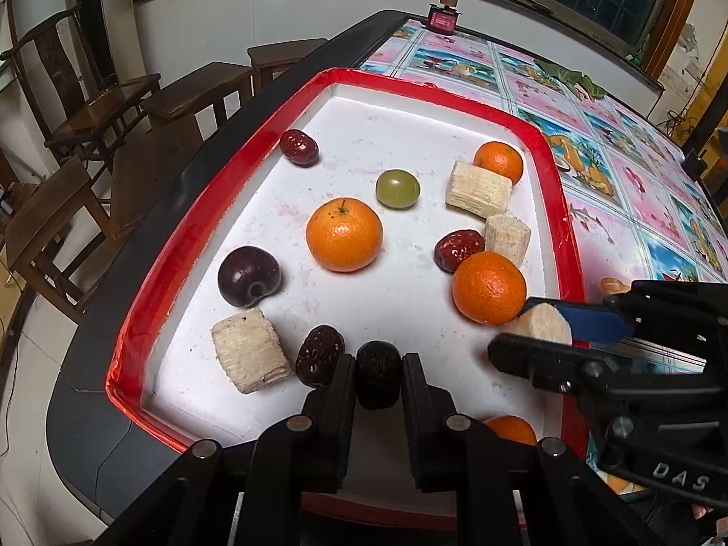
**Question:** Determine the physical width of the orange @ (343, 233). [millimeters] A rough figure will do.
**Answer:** 36 millimeters.

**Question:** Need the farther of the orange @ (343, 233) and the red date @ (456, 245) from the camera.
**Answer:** The red date.

